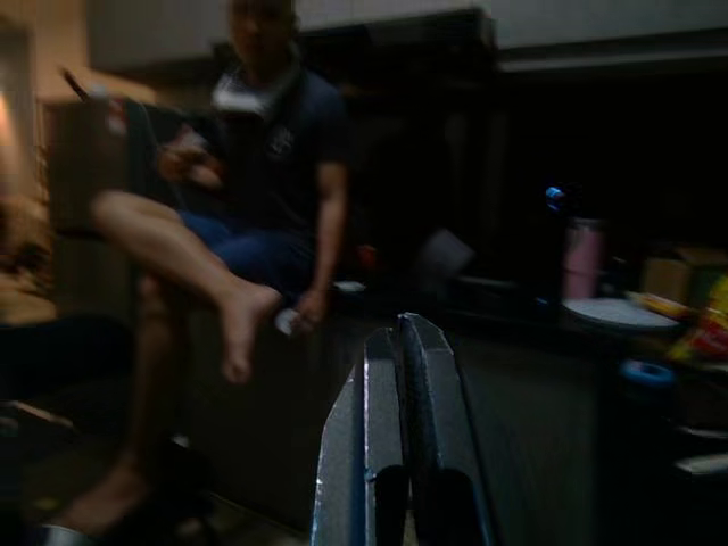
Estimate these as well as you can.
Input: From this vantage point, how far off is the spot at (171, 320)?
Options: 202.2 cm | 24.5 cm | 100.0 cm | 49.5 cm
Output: 100.0 cm
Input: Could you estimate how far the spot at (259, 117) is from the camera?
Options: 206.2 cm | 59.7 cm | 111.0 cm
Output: 111.0 cm
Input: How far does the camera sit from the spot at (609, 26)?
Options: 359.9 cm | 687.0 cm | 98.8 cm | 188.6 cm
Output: 98.8 cm
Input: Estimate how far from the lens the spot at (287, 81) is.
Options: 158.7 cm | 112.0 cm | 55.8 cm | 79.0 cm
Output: 112.0 cm
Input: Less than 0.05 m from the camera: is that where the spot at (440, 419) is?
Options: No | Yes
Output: No
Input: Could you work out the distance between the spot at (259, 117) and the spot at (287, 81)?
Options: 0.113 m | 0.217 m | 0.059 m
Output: 0.113 m
